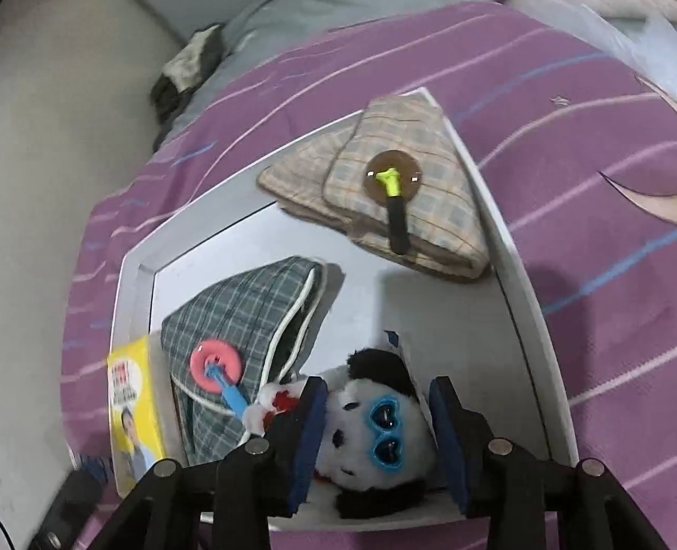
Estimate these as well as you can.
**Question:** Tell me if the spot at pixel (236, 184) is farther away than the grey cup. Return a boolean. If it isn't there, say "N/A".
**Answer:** N/A

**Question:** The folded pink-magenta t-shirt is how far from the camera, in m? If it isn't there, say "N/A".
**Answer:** N/A

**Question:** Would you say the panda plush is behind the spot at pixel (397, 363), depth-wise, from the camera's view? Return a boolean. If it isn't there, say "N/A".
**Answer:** false

